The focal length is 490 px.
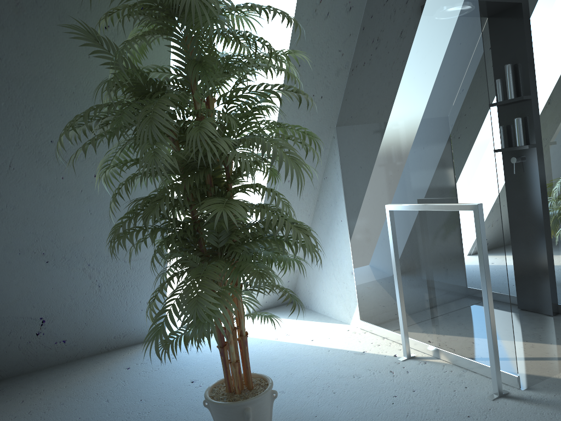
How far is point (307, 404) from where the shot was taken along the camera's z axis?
232 centimetres

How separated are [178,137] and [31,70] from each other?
825mm

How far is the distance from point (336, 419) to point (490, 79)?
241cm

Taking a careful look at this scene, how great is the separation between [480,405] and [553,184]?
1552 mm

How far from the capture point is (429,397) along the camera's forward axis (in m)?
2.22

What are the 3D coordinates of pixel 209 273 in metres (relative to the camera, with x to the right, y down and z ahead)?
(-0.24, 0.21, 1.62)

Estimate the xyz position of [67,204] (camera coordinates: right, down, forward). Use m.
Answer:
(-1.17, -0.03, 2.67)

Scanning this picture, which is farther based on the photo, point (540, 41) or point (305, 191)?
point (305, 191)

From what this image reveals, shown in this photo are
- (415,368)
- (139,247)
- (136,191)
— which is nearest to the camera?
(139,247)

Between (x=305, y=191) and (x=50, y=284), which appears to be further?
(x=305, y=191)

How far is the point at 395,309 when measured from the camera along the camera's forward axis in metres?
2.91

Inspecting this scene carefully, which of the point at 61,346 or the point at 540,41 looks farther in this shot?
the point at 61,346

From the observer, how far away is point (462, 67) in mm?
2200

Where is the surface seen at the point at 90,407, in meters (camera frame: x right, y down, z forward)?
(-1.02, 1.06, 2.62)

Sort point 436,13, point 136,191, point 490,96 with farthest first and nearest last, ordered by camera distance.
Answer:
point 490,96
point 136,191
point 436,13

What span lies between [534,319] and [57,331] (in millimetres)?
3068

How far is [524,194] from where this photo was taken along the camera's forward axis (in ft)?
10.1

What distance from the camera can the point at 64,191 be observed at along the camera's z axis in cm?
262

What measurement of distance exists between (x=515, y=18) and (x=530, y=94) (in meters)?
0.47

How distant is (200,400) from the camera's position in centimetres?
252

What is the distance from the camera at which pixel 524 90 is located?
297 centimetres

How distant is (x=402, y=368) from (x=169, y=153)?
1.76 meters

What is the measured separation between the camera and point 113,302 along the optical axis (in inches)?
129
